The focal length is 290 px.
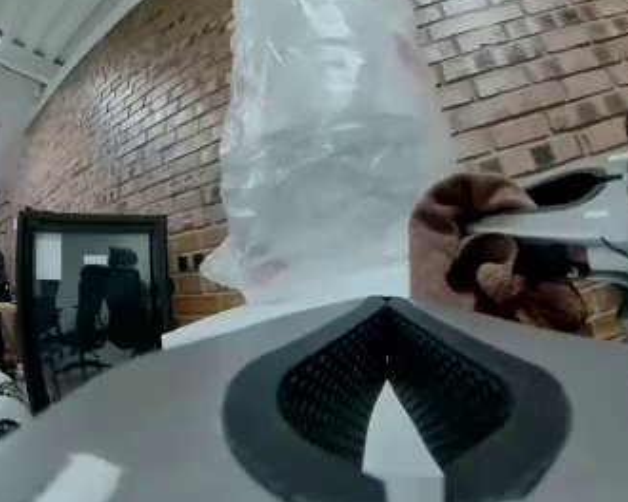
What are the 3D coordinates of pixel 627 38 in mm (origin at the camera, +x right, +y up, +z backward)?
(673, 409, -268)

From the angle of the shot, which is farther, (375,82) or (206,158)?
(206,158)

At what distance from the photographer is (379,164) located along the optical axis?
0.219 meters

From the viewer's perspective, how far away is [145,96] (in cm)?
104.7

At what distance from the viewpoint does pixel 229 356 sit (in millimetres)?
82

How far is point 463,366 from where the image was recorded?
0.072 metres

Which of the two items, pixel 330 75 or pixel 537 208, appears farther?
pixel 330 75

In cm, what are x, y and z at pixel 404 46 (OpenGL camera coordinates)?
(9.1, 21.6, -24.2)

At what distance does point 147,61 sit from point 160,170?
61.0cm

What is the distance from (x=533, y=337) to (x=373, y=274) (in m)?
0.163

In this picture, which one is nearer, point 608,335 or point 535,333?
point 535,333

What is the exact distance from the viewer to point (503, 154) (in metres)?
0.455

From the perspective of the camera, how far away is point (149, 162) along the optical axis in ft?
3.267

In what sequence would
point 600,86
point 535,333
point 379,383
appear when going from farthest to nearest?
1. point 600,86
2. point 379,383
3. point 535,333

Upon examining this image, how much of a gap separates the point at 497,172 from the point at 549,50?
312 millimetres

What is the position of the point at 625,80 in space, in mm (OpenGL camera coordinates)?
(632, 300, -297)

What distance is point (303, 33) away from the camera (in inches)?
8.73

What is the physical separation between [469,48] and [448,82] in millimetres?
103

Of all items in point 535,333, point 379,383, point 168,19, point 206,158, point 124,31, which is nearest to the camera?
point 535,333

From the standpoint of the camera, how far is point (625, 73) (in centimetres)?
29.3

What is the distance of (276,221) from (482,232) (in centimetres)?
16.1

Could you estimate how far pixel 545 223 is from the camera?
11.1 cm

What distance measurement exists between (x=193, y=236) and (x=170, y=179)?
230 millimetres
